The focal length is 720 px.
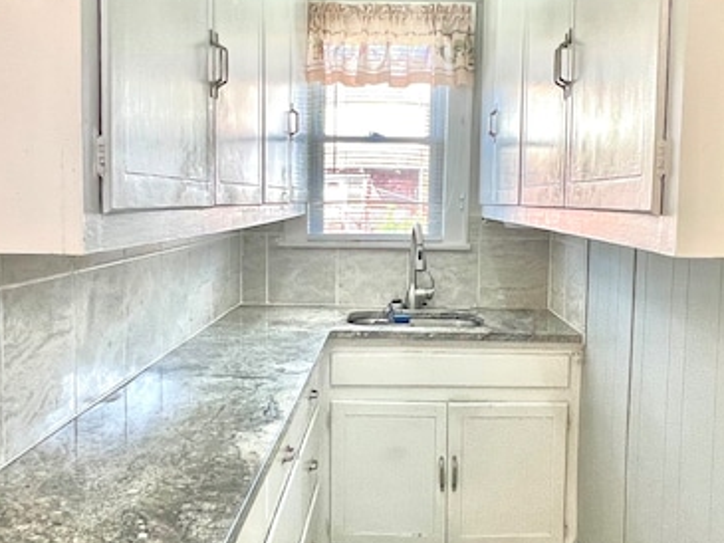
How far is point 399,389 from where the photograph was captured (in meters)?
2.63

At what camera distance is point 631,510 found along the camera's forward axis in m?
2.01

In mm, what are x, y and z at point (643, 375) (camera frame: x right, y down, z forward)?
(759, 279, 1908)

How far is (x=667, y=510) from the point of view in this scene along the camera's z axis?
174 cm

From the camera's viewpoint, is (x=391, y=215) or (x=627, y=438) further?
(x=391, y=215)

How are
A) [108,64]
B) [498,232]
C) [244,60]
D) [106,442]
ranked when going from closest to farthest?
[108,64] → [106,442] → [244,60] → [498,232]

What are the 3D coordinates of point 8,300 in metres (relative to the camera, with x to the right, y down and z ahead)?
(-0.63, 0.05, 1.31)

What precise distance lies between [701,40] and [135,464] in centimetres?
115

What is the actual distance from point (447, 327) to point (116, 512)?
6.29ft

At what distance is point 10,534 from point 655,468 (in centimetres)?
148

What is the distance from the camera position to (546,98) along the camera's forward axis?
5.93 ft

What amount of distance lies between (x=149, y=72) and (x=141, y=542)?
71 cm

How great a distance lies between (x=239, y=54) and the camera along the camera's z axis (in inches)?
69.3

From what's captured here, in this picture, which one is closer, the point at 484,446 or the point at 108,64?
the point at 108,64

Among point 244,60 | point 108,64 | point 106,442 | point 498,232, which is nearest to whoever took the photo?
point 108,64

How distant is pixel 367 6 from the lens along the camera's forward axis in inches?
122

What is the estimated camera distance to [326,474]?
2631 mm

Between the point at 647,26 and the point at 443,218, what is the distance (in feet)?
7.32

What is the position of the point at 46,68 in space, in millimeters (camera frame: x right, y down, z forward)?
(-404, -262, 930)

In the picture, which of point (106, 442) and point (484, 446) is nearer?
point (106, 442)

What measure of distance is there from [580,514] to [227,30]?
79.6 inches

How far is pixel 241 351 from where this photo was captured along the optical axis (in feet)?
7.61

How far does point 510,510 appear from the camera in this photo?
8.61ft
